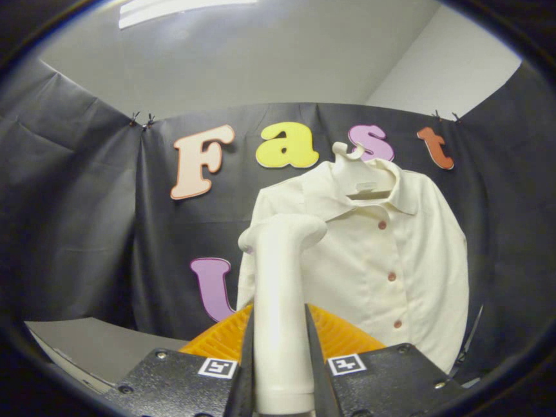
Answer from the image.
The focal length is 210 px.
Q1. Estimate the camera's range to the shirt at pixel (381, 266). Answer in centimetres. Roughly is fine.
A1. 29 centimetres.

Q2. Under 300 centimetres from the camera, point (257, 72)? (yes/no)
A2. Yes.

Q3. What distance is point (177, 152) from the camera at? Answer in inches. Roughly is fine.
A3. 31 inches.

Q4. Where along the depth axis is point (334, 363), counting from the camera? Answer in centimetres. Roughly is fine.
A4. 6 centimetres.

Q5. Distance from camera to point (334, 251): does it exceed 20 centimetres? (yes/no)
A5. Yes.

